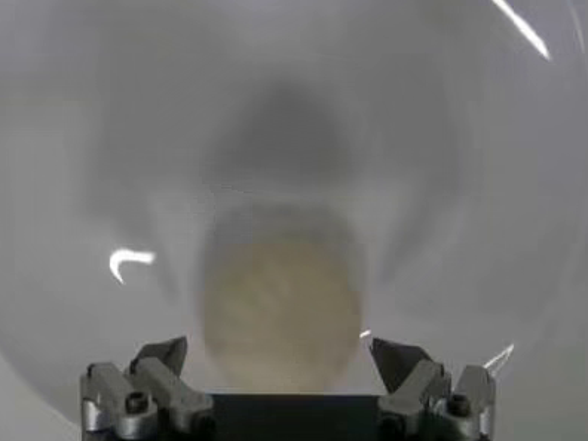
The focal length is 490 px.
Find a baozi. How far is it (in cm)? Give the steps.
Location: (278, 314)
Edges: (204, 314), (360, 314)
Span in pixels = 360 − 204 = 156 px
Real span ≈ 8.6 cm
Depth = focal length × real span / span in pixels = 490 × 8.6 / 156 = 27.0 cm
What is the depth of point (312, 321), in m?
0.27
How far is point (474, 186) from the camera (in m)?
0.26
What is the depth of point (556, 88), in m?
0.25
